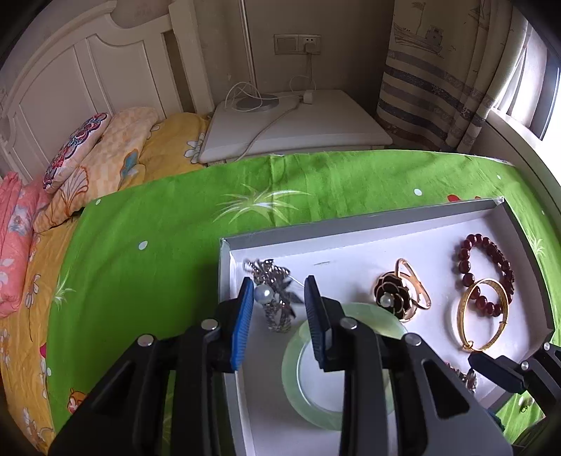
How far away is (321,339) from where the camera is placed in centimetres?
7.5

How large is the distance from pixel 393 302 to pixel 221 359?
9.9 cm

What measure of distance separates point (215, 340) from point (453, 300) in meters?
0.165

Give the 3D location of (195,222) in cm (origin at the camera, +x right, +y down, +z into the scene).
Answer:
(-7.4, -0.7, 17.9)

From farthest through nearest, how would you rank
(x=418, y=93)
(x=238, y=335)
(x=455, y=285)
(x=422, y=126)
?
1. (x=422, y=126)
2. (x=418, y=93)
3. (x=455, y=285)
4. (x=238, y=335)

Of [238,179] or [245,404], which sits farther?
[238,179]

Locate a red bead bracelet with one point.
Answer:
(470, 246)

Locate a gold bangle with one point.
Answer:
(463,316)

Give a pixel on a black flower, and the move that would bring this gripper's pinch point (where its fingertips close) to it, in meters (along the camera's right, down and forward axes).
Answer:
(389, 295), offset (0.066, 0.003, -0.018)

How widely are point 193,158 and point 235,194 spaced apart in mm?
410

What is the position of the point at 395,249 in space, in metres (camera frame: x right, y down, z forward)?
(0.089, 0.014, 0.149)

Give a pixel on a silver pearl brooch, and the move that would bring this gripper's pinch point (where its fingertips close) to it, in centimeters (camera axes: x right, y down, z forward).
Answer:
(272,302), offset (-0.5, 1.1, 0.2)

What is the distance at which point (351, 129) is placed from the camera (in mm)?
525

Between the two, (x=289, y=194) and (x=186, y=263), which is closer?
(x=186, y=263)

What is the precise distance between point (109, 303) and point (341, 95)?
2.910 feet

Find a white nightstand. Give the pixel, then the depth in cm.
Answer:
(298, 126), 53.5 cm

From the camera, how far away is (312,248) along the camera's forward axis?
148mm

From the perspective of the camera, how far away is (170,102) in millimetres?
655

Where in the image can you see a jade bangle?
(291, 368)

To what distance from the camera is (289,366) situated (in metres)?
0.096

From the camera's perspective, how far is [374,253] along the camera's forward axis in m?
0.149

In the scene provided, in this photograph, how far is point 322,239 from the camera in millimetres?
145

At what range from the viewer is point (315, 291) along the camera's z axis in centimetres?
10.6
